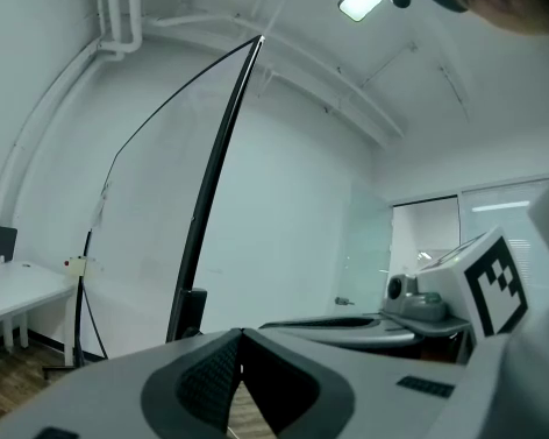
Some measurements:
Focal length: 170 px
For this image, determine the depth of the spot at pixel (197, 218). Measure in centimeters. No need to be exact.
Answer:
Around 21 cm.
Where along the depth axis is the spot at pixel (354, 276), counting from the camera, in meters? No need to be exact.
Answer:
1.85 m, roughly.
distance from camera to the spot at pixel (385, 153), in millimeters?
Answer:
Maybe 2501 mm.
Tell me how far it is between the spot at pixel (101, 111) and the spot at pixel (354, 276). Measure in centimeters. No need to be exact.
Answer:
About 305 cm.
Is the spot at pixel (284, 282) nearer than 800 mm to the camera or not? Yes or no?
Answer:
no
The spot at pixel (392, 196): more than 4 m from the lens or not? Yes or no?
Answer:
no
